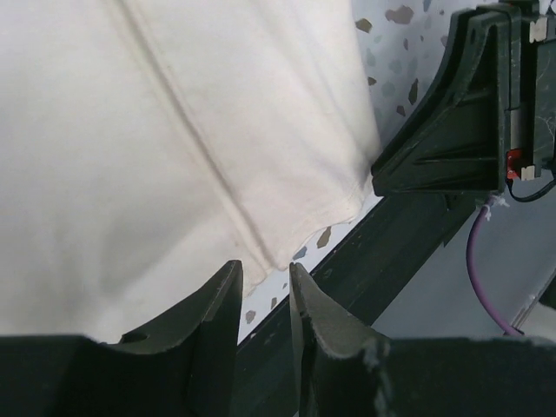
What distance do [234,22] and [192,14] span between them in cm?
2.2

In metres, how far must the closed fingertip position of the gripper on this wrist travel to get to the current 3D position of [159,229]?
0.07

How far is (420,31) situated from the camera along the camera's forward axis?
0.849 ft

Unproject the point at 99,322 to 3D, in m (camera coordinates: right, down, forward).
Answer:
(-0.098, 0.059, 0.178)

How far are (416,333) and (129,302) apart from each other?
13.67 inches

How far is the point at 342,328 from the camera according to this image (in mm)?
77

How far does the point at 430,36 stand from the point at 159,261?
0.859ft

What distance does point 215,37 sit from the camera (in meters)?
0.17

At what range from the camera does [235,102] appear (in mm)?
186

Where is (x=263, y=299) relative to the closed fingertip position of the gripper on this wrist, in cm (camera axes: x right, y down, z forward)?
(-0.6, 3.9, 9.8)

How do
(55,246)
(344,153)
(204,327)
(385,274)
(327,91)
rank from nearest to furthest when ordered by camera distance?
1. (204,327)
2. (55,246)
3. (327,91)
4. (344,153)
5. (385,274)

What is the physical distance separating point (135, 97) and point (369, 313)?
0.27 m

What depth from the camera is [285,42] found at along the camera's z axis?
19.2cm

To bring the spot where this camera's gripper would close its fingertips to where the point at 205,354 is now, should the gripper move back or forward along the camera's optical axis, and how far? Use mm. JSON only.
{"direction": "back", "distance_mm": 73}

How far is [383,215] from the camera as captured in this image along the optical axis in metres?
0.30

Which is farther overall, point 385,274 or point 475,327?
point 475,327

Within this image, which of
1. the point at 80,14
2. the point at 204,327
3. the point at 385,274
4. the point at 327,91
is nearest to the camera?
the point at 204,327

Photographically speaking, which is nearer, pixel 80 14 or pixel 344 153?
pixel 80 14

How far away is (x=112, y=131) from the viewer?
154mm

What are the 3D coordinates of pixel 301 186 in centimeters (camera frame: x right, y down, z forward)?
(1.2, -1.7, 23.2)

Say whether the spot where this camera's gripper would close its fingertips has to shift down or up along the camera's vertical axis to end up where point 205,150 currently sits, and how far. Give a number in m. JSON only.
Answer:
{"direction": "up", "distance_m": 0.057}

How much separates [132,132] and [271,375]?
21.2cm

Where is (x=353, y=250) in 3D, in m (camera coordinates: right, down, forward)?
(0.059, 0.033, 0.287)

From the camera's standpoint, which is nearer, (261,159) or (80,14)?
(80,14)

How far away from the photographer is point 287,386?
285mm

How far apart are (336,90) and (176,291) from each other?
0.538 feet

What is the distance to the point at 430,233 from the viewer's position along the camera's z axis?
0.35 m
